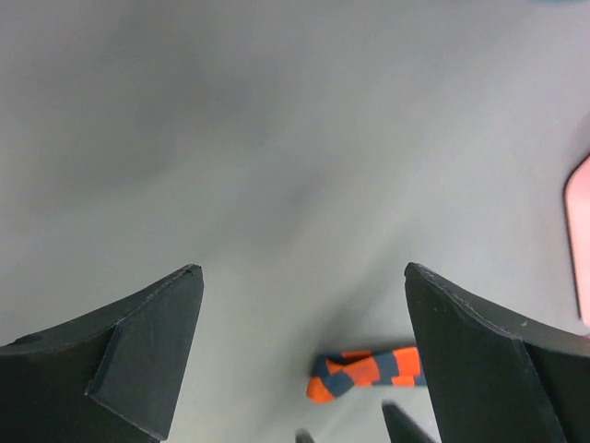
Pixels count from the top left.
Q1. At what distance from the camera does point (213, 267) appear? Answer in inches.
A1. 8.5

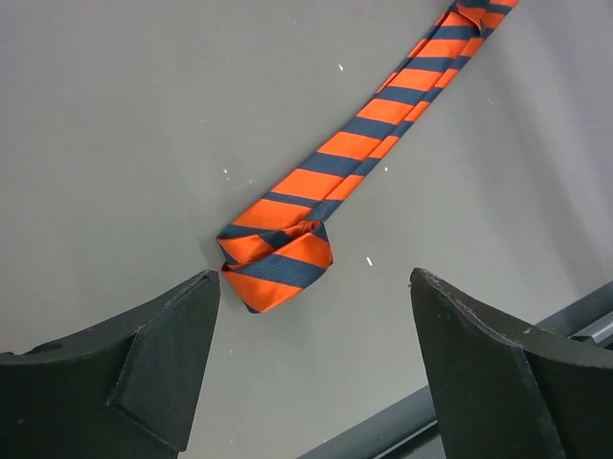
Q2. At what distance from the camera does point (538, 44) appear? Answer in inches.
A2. 18.5

